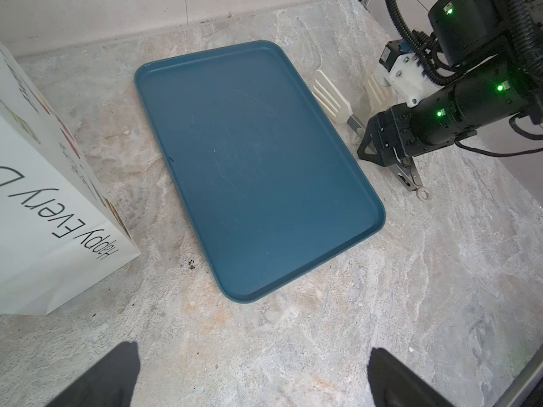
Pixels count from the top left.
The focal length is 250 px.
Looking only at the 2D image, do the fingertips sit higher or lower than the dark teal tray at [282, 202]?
Lower.
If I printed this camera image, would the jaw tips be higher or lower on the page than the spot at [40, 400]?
Higher.
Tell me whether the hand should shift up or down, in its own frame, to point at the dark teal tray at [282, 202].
Down.
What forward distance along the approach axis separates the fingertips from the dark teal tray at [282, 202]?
27 centimetres.
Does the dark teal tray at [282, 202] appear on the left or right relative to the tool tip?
Right.
